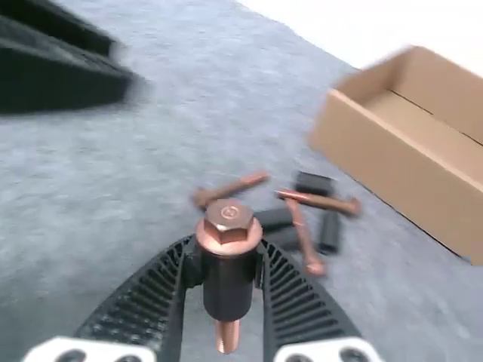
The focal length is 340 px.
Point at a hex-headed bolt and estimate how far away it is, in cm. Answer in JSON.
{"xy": [229, 219], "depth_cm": 11.2}
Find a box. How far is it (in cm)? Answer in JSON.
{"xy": [378, 143], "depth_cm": 29.0}
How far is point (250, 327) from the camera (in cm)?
23.3
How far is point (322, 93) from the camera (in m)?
0.42
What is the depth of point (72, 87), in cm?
10.0
